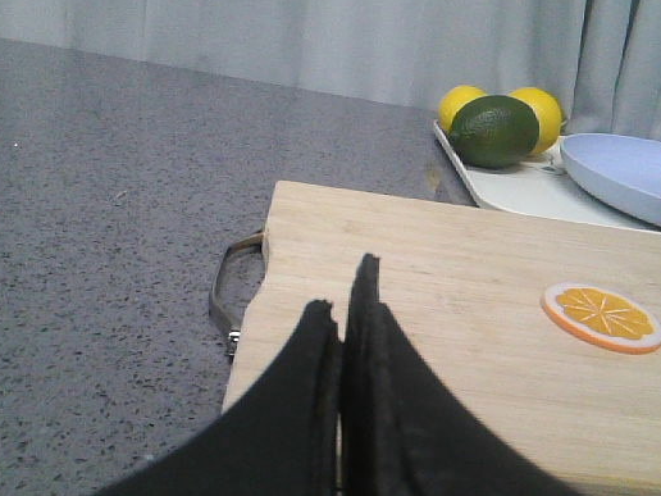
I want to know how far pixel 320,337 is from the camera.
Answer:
~10.6 centimeters
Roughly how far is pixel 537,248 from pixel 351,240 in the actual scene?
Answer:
~11.9 centimeters
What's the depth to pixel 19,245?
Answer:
~32.1 centimeters
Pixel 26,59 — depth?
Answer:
~67.2 centimeters
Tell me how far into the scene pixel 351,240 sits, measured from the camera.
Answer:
~34.8 centimeters
